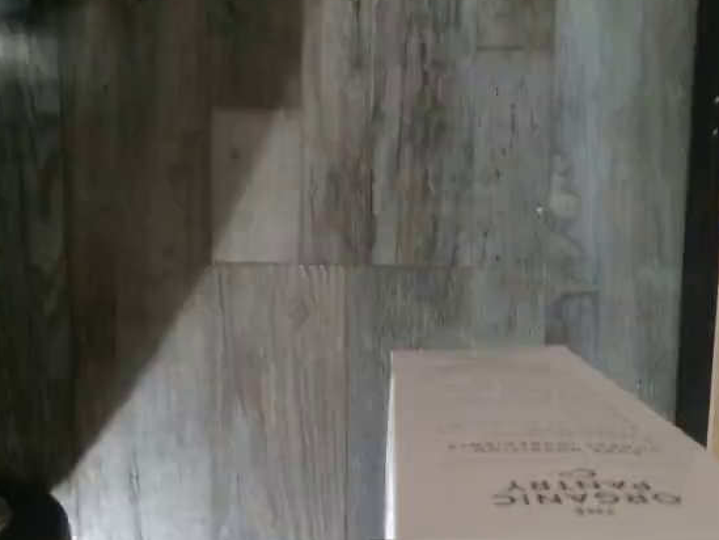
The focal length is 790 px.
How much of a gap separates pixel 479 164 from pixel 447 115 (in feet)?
0.134

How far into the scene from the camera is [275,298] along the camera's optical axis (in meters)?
0.564

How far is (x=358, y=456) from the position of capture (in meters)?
0.575

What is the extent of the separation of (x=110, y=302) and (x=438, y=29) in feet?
0.979

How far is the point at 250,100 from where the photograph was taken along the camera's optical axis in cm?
55.1

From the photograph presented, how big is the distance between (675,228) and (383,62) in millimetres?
236

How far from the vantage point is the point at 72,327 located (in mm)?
571

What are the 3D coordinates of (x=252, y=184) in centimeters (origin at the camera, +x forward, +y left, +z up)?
(55.6, 7.5, 6.0)

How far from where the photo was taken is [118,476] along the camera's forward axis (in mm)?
581

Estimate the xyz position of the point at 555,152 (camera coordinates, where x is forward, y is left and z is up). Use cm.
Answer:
(54.9, -13.8, 8.2)

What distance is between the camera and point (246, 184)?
557mm

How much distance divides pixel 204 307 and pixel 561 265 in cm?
25.5

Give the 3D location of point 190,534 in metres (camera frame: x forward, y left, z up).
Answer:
(0.584, 0.123, -0.192)

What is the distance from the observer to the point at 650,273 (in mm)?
557

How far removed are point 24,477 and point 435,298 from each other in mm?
325

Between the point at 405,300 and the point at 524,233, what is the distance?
0.097 m

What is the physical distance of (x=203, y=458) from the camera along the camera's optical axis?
1.895 ft

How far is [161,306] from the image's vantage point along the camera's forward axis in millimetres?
567
